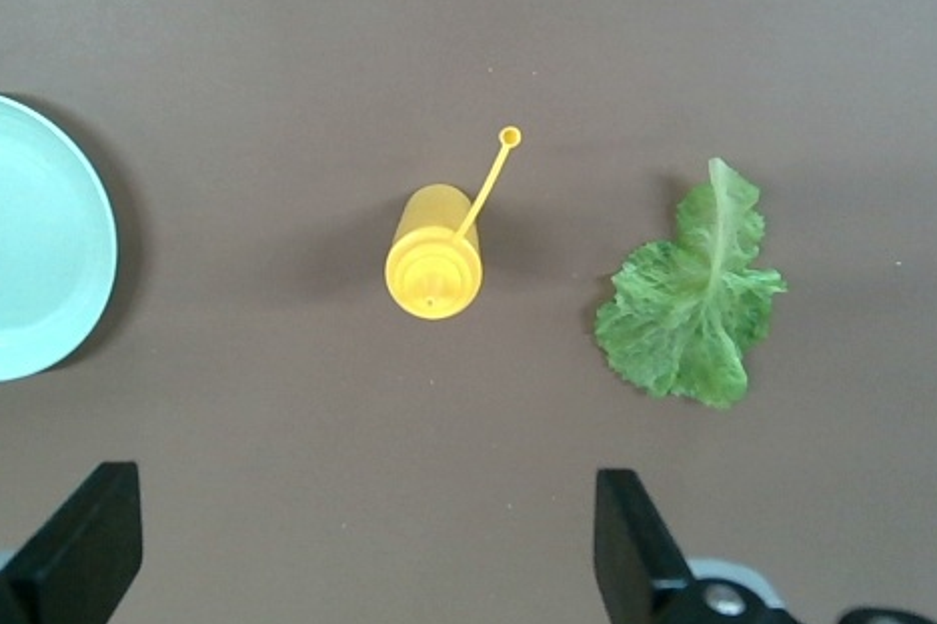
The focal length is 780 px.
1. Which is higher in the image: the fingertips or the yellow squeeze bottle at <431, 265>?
The yellow squeeze bottle at <431, 265> is higher in the image.
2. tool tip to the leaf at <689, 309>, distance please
My estimate: 389 millimeters.
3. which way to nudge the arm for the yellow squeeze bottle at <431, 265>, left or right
That's right.
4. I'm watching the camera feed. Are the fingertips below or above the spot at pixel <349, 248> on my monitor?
In the picture, the fingertips are below the spot at pixel <349, 248>.
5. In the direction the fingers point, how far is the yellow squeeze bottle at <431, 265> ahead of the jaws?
That'd be 208 millimeters.
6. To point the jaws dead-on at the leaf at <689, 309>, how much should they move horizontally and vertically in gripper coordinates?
Go 187 millimeters right and 49 millimeters down.
